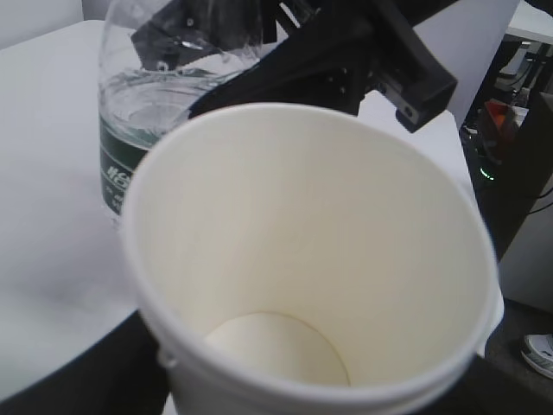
Pixel [461, 12]: less than 0.91 m from camera? Reply YES or NO. YES.
Depth to pixel [549, 155], please. I need it in metres. Leave out the unit. 1.066
please estimate depth for pixel [22, 60]
I need it in metres. Leave out the unit. 0.525
Who's farther from the camera here, pixel [508, 92] or pixel [62, 333]? pixel [508, 92]
Pixel [461, 12] and pixel [128, 282]: distance (metres)? Leave out the unit. 0.612
